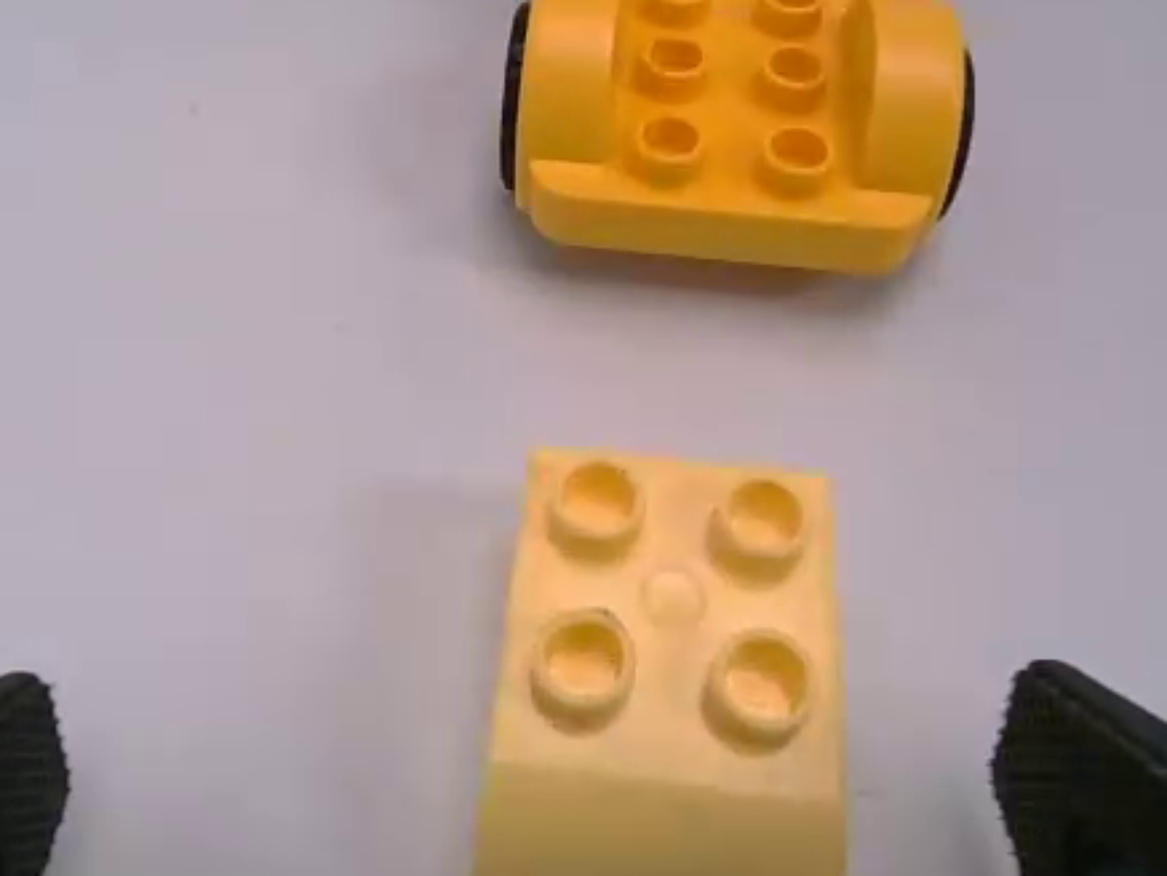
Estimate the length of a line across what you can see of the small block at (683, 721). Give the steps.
Physical size ≈ 3.2 cm
Edge pixels: (492, 713), (844, 728)
Apparent size = √((844 - 492)² + (728 - 713)²) = 352 px
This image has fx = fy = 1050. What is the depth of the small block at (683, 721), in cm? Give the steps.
Depth = focal length × physical size / apparent size = 1050 × 3.2 / 352 = 9.5 cm
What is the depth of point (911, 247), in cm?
13.4
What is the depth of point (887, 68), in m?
0.130
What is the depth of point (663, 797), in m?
0.092
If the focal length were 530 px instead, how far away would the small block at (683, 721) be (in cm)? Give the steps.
Depth = focal length × physical size / apparent size = 530 × 3.2 / 352 = 4.8 cm
